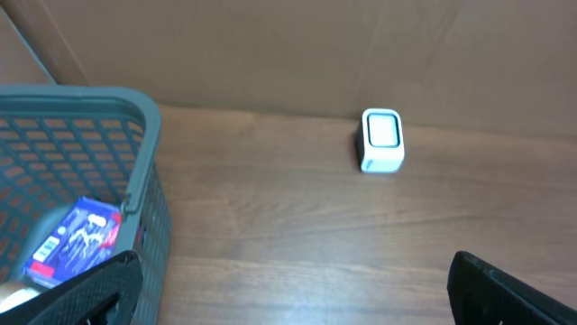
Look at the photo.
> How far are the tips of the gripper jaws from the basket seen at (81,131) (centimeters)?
41.9 centimeters.
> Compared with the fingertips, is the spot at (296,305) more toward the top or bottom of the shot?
Bottom.
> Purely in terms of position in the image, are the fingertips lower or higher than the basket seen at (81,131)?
Lower.
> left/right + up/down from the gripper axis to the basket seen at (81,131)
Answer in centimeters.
28.4 centimeters left; 6.2 centimeters down.
